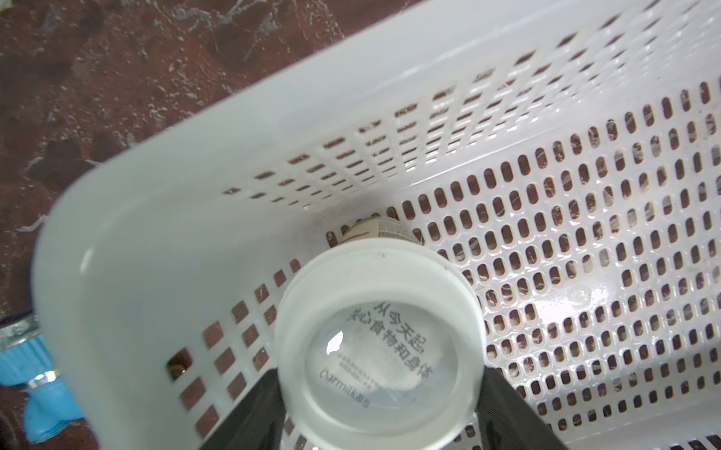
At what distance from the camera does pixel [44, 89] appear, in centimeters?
Close to 17.6 cm.
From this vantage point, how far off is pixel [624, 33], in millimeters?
The camera is 75 mm from pixel [624, 33].
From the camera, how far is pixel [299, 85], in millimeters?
Around 62 mm.
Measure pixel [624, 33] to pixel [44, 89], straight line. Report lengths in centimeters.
Somewhere around 27.3 cm.
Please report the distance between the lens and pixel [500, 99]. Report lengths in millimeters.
97 mm from the camera.
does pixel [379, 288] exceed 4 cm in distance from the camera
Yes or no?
yes
